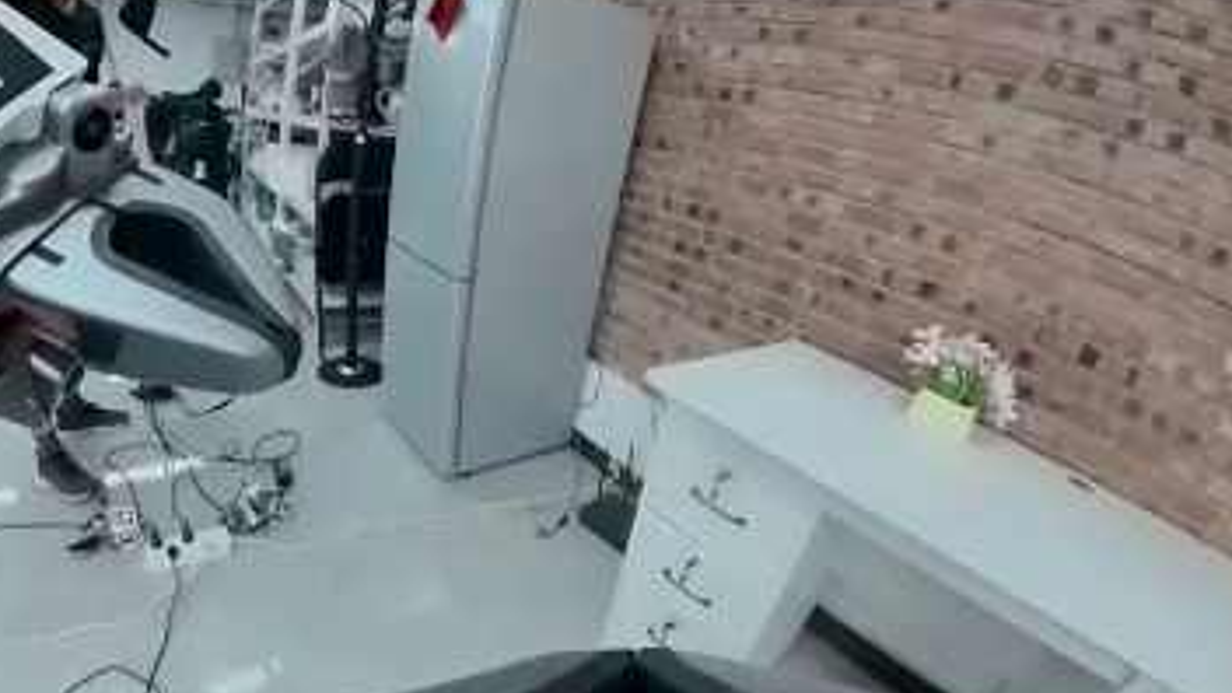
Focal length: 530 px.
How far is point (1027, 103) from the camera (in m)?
0.912
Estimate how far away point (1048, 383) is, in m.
0.992
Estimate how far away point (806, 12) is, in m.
1.205
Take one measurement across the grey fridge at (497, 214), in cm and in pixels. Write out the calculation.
True size ≈ 71.4 cm
Edge pixels: (392, 196), (609, 235)
Apparent size = √((609 − 392)² + (235 − 196)²) = 220 px
